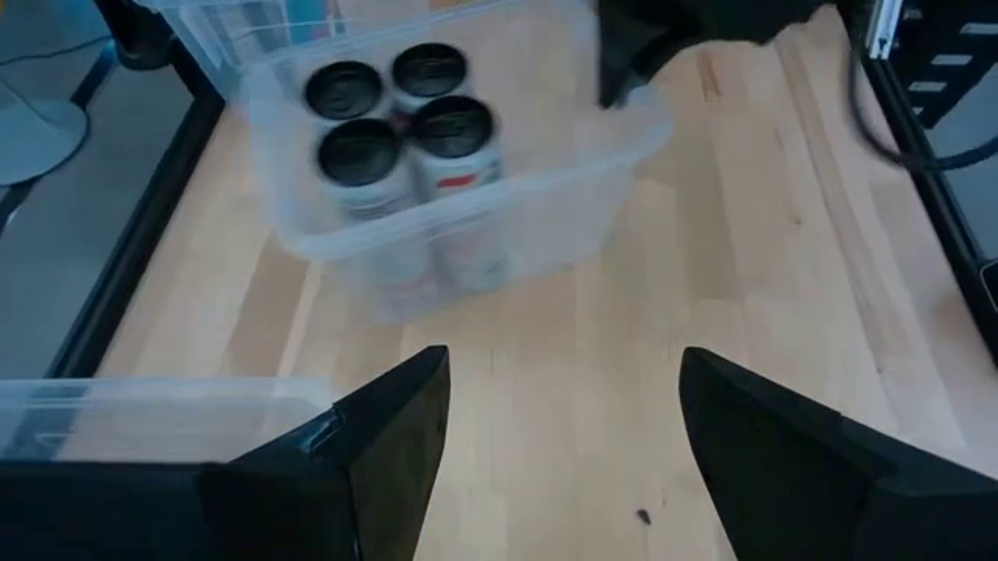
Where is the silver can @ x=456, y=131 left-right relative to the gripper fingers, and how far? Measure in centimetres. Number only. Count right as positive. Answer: -4.0
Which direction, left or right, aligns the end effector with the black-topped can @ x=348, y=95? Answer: left
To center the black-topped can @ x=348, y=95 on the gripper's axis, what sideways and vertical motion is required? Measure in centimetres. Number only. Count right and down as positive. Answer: (-10.8, -6.0)
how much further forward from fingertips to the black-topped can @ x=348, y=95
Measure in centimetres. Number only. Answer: 24.1
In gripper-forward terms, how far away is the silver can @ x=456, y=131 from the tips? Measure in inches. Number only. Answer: 8.8
